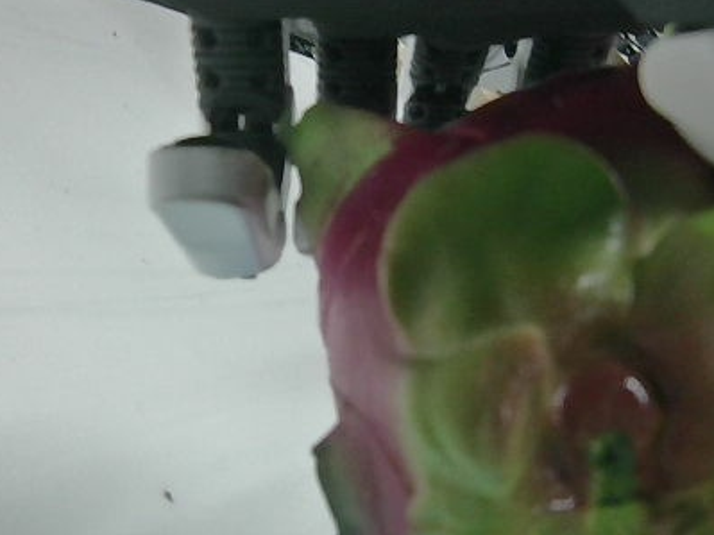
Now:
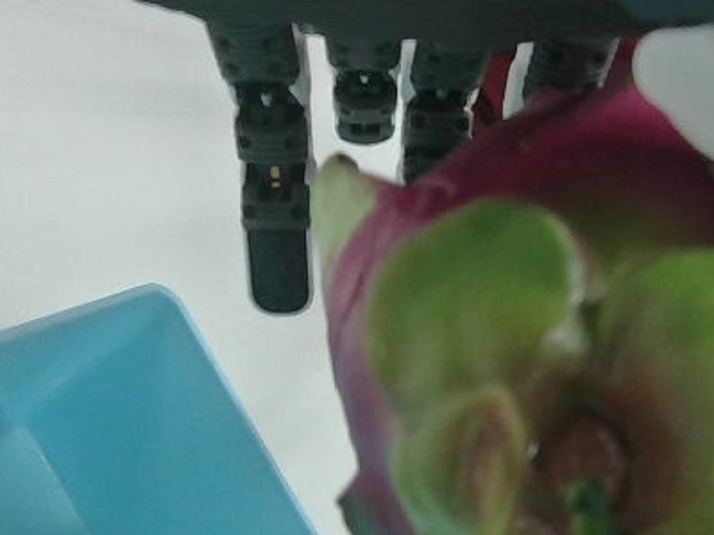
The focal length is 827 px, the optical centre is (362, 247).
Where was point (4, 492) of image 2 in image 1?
out of view
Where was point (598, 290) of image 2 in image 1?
moved
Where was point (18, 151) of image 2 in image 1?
[210, 461]
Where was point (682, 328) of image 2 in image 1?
moved
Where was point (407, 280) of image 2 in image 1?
moved
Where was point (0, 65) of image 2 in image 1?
[186, 375]
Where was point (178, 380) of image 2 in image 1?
out of view
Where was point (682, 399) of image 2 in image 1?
moved
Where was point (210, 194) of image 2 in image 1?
hidden
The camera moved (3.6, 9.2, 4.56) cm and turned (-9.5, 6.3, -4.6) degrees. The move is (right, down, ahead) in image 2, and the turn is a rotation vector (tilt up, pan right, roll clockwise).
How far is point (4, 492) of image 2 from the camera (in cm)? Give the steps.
Same point in image 1: out of view, so can't triangulate
Depth: about 35.0 cm
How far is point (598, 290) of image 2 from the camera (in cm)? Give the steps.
Same point in image 1: it moved, so can't triangulate
Depth: about 8.7 cm
